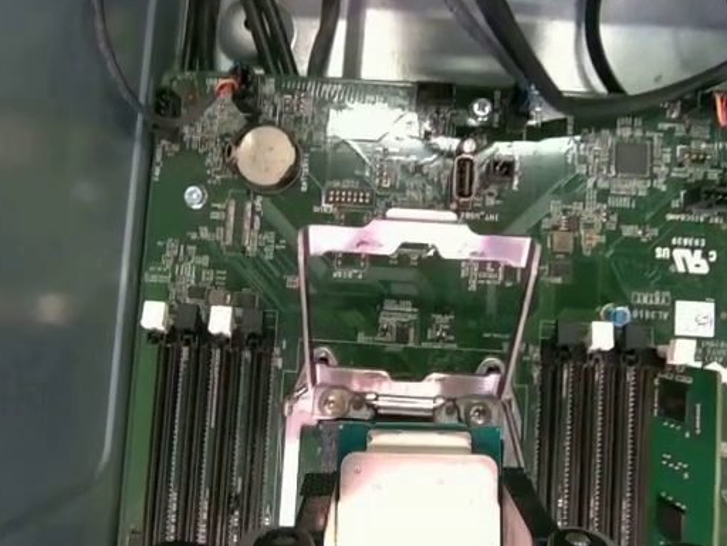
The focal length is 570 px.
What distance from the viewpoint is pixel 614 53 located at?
0.664ft

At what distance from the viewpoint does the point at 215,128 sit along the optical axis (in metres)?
0.193

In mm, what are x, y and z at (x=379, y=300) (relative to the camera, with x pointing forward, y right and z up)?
(186, 6, -9)

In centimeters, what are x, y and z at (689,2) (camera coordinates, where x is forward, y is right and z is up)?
(20.3, 12.2, 10.1)

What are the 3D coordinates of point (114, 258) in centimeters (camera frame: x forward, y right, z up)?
(17.8, -7.8, 0.5)

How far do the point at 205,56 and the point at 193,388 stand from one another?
0.120 metres

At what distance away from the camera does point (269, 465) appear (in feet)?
0.599

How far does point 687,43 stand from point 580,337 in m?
0.121

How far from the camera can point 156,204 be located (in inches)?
7.55

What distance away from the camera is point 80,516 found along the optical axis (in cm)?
16.8

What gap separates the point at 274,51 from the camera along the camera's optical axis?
8.08 inches

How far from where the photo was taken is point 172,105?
0.184 m

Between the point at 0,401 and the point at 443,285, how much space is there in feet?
0.409

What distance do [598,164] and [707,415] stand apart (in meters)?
0.085

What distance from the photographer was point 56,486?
0.155m

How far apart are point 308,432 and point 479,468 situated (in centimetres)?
5.9

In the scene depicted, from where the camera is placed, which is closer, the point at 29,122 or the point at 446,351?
the point at 29,122

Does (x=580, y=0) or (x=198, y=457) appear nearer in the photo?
(x=198, y=457)

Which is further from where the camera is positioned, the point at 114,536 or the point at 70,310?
the point at 114,536

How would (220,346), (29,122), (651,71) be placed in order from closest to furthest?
(29,122), (220,346), (651,71)

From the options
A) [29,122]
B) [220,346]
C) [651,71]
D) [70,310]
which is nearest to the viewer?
[29,122]

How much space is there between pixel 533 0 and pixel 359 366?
148 mm

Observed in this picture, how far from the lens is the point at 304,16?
8.36 inches
